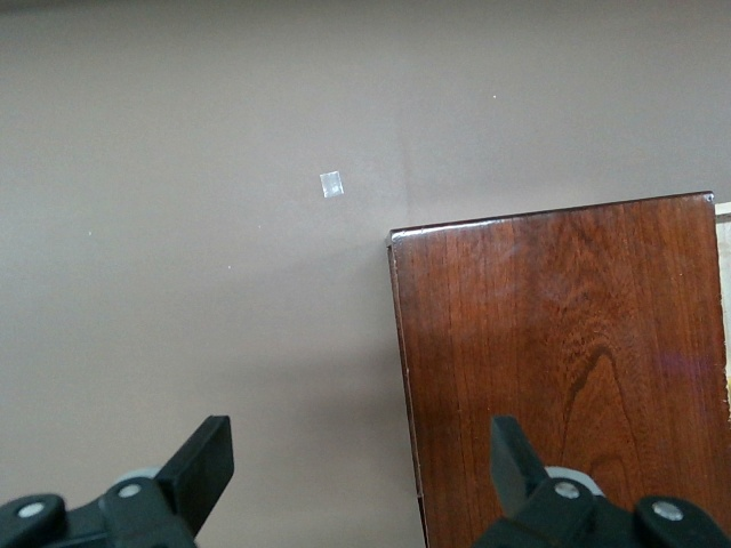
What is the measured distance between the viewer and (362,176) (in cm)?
54.7

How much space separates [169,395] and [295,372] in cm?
16.6

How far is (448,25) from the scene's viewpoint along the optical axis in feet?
1.757

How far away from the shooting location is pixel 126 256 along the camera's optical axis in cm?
55.8

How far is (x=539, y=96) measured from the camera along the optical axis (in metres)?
0.539

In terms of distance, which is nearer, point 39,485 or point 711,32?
point 711,32

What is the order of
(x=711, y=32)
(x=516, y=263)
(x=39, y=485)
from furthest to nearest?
1. (x=39, y=485)
2. (x=711, y=32)
3. (x=516, y=263)

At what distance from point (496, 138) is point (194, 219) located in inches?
15.27

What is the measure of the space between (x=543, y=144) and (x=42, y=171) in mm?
626

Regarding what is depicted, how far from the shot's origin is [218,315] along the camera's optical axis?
56.0 cm

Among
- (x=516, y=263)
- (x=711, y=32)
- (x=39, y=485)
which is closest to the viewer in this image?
(x=516, y=263)

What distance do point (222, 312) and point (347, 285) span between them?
6.42 inches

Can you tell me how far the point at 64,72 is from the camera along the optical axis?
545 mm

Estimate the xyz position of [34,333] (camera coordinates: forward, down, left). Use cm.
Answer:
(56.5, 7.1, 43.1)

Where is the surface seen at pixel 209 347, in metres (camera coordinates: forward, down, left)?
(0.563, 0.088, 0.203)

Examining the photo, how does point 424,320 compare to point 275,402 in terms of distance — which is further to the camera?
point 275,402

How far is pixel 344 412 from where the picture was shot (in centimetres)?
56.4

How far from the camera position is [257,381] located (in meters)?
0.564

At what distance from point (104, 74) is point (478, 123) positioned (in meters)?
0.467

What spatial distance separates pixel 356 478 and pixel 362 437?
55mm

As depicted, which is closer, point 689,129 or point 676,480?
point 676,480

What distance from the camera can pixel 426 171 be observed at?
1.791ft

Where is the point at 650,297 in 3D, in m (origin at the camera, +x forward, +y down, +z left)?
(0.345, 0.014, -0.221)
